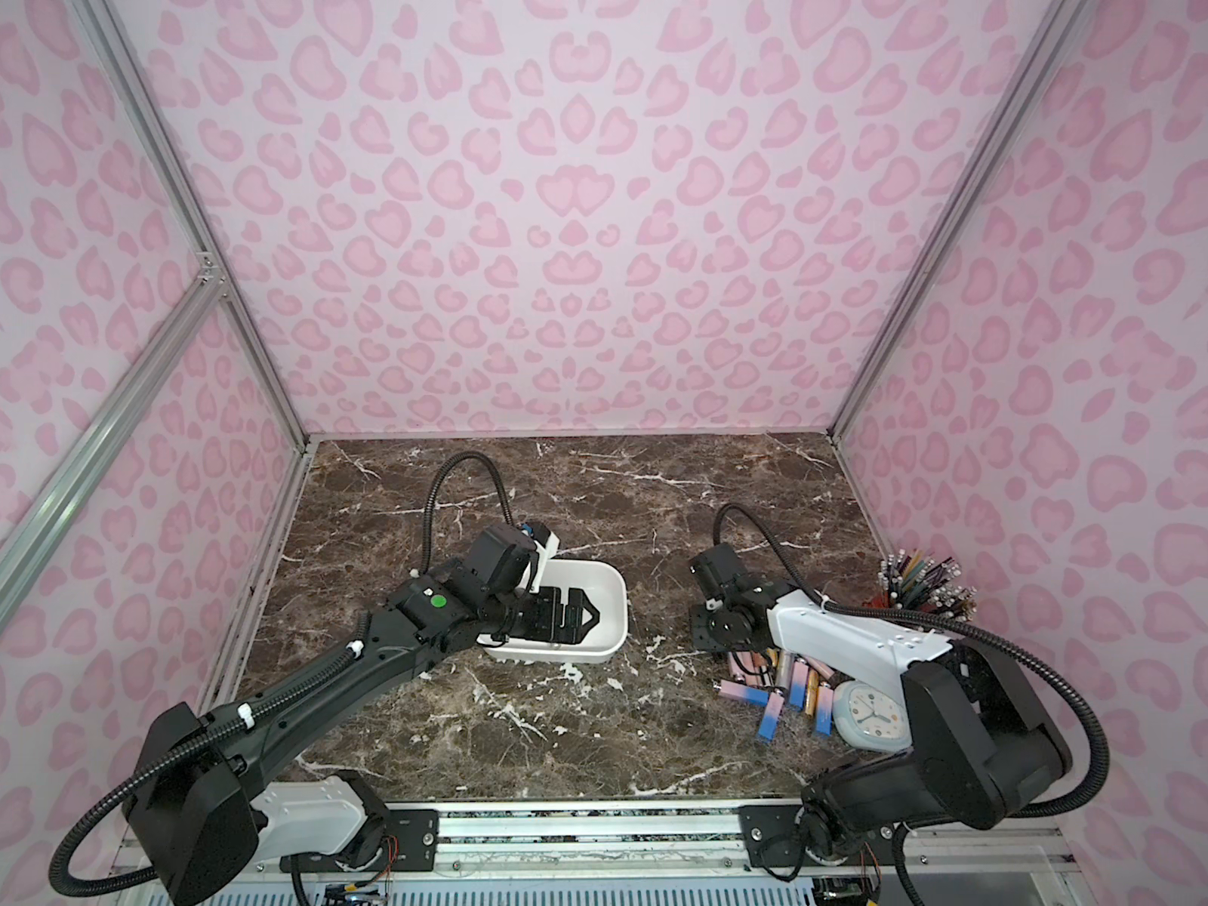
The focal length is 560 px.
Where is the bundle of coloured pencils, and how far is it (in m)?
(913, 568), 0.855 m
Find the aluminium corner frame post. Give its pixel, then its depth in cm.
(216, 260), 93.2 cm
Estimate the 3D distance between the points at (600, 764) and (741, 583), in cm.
33.7
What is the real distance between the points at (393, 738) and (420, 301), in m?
0.74
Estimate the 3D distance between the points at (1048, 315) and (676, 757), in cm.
80.1
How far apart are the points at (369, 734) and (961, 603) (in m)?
0.86
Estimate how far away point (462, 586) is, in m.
0.60
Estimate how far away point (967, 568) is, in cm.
92.3
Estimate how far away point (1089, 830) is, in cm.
72.0
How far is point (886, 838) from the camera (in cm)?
74.6
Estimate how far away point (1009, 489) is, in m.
0.85
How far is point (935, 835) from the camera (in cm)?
76.4
